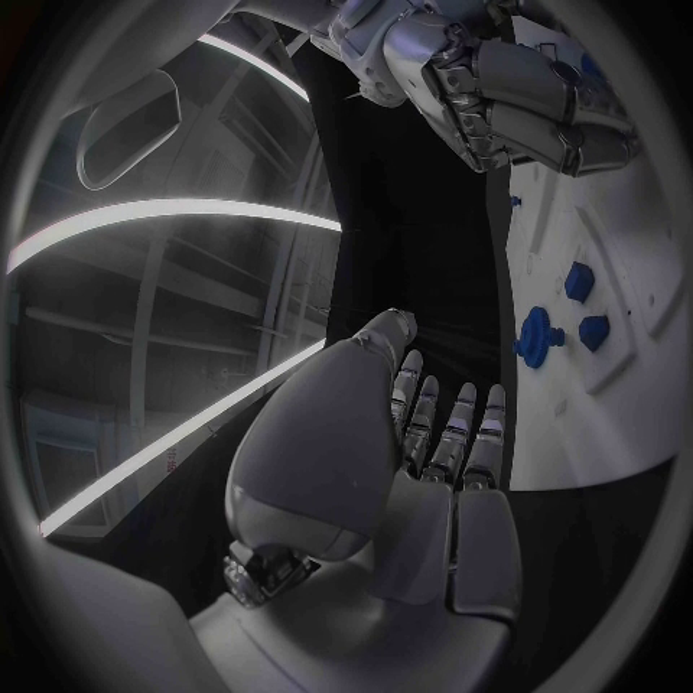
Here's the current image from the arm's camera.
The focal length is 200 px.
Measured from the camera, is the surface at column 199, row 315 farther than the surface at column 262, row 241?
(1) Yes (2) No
(2)

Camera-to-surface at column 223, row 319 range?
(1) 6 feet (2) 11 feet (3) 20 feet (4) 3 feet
(1)

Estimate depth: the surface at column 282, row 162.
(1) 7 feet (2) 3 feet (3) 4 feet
(1)

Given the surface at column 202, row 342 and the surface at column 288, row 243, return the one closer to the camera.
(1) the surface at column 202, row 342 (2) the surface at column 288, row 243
(1)

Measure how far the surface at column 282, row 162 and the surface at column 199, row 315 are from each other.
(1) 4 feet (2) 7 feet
(2)

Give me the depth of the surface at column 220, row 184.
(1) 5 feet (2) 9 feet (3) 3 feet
(1)

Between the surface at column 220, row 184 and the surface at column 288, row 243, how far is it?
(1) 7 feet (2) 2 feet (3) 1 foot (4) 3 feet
(4)

